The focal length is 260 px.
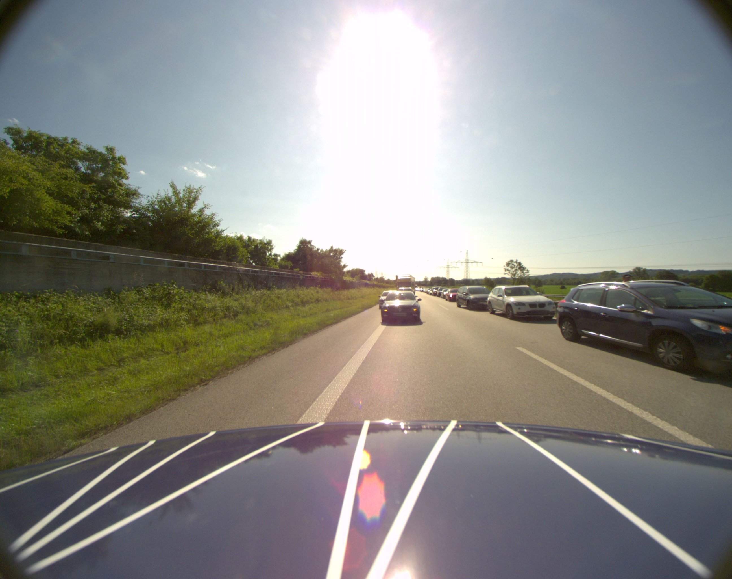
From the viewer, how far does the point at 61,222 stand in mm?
6114

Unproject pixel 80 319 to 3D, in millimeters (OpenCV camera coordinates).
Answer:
(-6586, 629, 5899)

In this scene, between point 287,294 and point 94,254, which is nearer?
point 94,254

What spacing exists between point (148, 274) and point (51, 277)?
2.43 metres

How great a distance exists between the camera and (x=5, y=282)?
5633 millimetres

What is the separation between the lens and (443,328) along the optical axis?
10.3 m

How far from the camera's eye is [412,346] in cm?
734

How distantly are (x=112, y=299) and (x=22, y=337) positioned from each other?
2783mm

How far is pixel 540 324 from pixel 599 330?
5097mm

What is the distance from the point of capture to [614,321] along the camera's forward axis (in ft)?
17.7

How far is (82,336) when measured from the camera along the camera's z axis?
573 cm

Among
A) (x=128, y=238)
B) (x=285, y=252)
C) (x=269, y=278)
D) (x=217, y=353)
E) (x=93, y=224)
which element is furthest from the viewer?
(x=285, y=252)

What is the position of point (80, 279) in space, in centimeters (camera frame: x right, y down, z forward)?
(-774, -34, 693)

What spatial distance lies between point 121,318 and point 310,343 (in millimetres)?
5028

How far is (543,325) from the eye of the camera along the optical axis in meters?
10.4

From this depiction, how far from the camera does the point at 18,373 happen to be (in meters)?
4.59

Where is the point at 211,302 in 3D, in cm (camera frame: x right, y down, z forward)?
(-632, 40, 1044)

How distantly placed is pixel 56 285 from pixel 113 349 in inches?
94.7

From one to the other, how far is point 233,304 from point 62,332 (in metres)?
6.17

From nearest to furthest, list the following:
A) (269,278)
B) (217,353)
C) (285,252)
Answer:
(217,353) < (269,278) < (285,252)

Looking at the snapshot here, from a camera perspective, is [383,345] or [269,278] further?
[269,278]

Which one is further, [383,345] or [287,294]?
[287,294]

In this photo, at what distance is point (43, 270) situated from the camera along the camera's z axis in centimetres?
623
